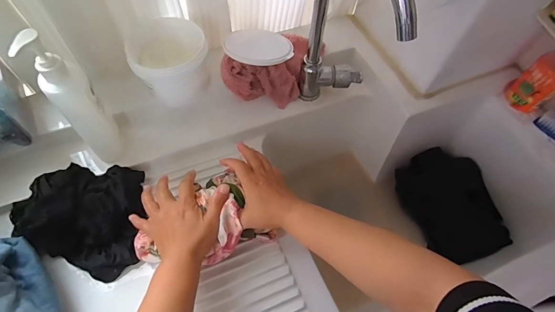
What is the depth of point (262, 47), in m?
0.590
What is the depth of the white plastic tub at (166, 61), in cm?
57.5
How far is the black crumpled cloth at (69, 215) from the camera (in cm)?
49.8
